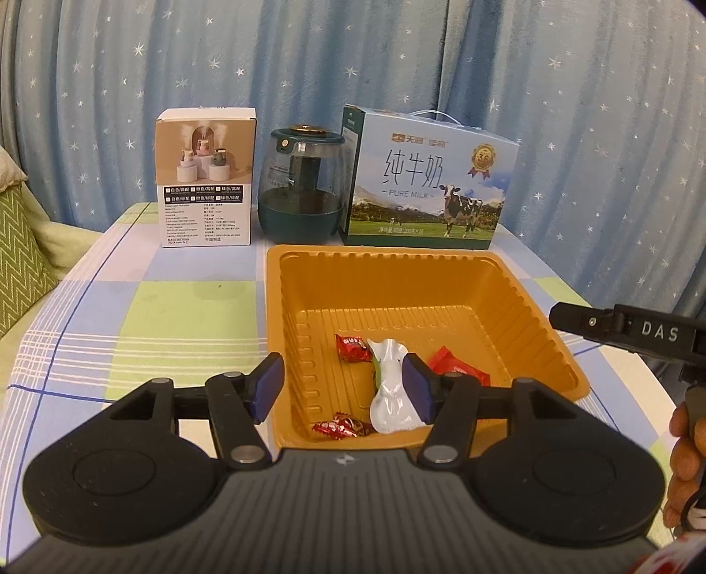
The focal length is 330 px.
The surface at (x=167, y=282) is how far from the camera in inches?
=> The depth is 14.3 in.
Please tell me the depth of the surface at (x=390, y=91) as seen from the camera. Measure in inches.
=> I'd estimate 21.8 in.
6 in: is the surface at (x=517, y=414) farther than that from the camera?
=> No
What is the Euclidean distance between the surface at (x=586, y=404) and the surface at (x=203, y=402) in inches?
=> Roughly 15.5 in in a straight line.
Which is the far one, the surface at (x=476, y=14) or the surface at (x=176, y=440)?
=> The more distant is the surface at (x=476, y=14).
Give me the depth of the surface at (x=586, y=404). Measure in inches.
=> 11.2 in or so.
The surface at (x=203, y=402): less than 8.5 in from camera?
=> Yes
